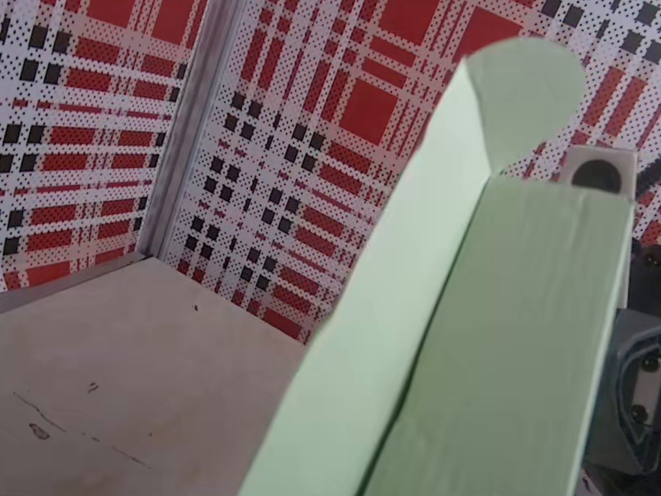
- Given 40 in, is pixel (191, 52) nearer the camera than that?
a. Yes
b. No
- a. Yes
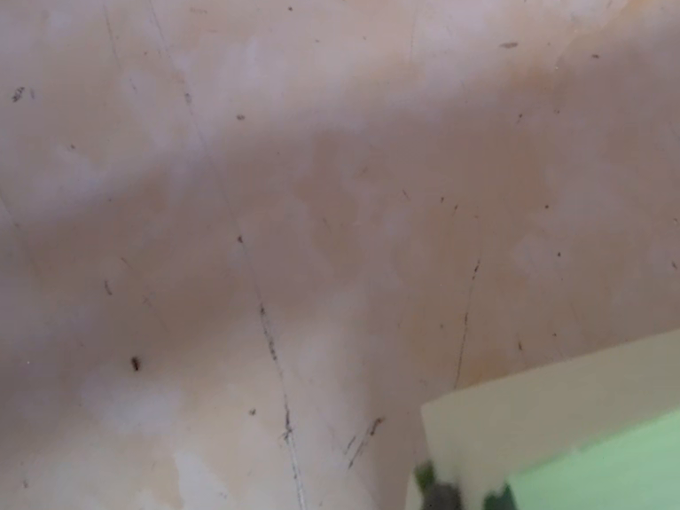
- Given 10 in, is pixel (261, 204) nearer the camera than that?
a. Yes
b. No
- a. Yes
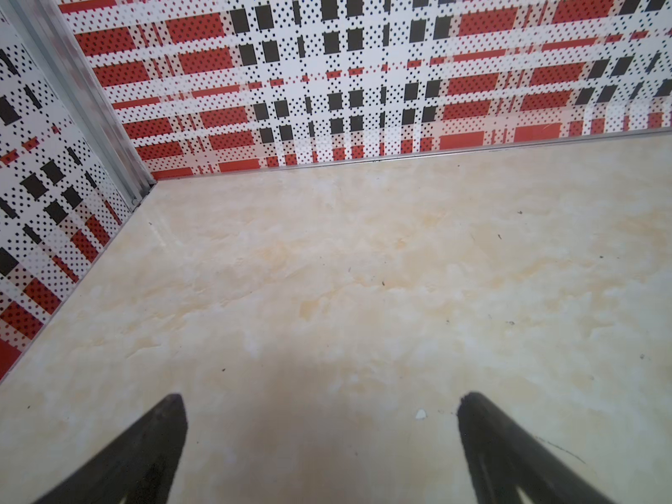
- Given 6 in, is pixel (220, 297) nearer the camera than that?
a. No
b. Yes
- a. No
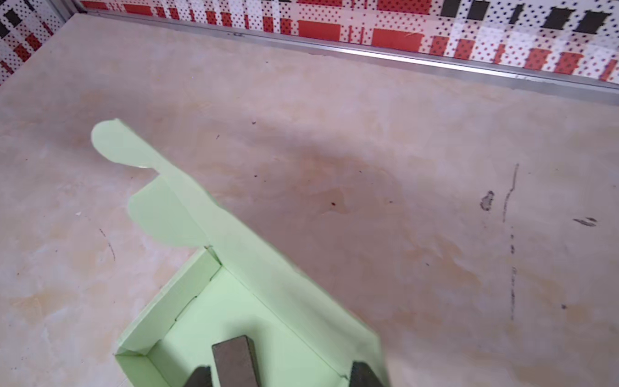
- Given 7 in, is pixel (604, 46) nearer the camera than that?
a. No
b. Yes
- a. No
